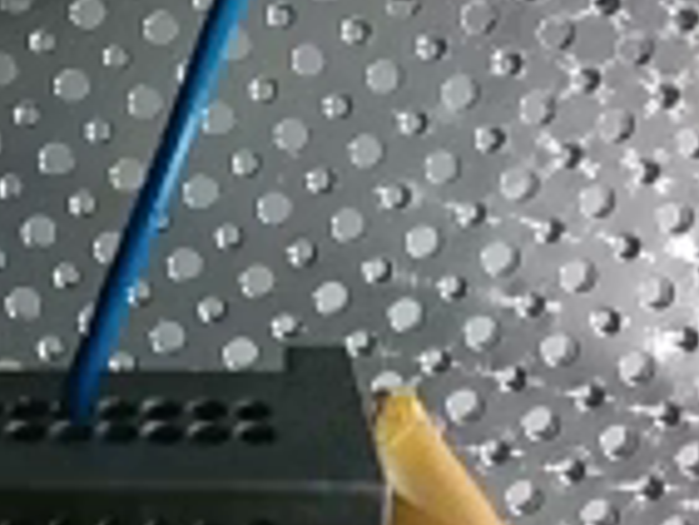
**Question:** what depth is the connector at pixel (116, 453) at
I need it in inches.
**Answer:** 4.6 inches

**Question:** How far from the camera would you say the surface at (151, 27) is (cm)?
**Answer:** 39.1 centimetres

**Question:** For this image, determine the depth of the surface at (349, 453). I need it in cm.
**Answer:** 11.9 centimetres

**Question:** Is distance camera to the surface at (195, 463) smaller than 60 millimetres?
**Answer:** no

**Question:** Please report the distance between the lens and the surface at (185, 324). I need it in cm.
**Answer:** 39.7 centimetres

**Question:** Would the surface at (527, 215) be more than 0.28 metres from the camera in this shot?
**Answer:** yes

